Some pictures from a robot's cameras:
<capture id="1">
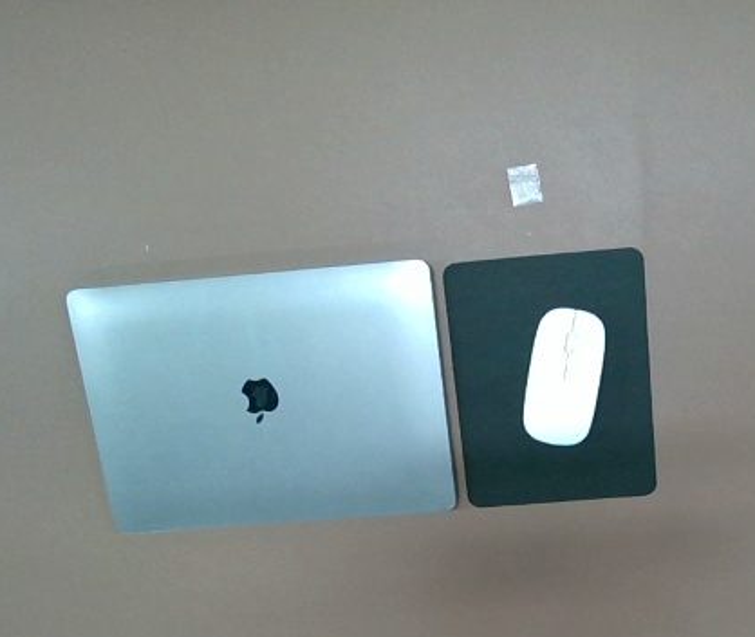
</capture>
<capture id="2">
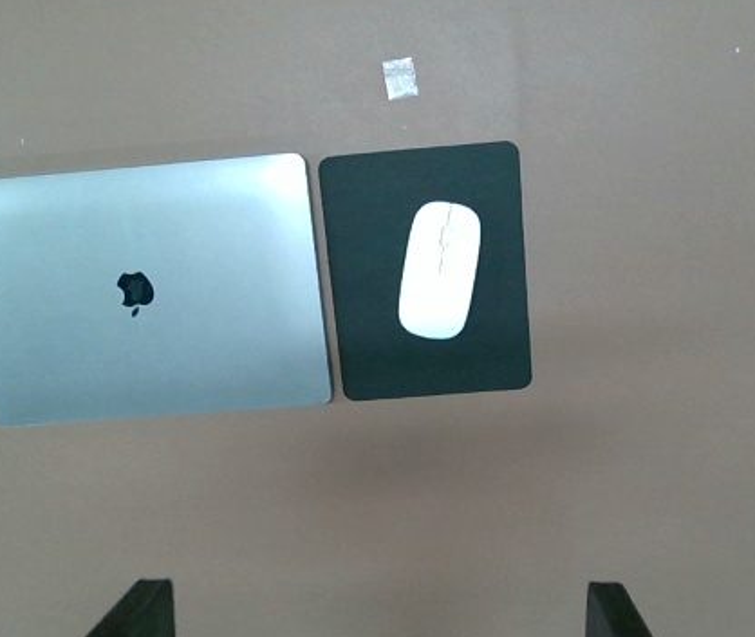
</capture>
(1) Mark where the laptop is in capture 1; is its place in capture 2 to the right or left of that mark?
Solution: Left
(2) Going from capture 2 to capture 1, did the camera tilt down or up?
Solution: Up
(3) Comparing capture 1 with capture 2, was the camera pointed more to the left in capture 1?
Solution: Yes
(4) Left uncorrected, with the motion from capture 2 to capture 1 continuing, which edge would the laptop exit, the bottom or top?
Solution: Bottom
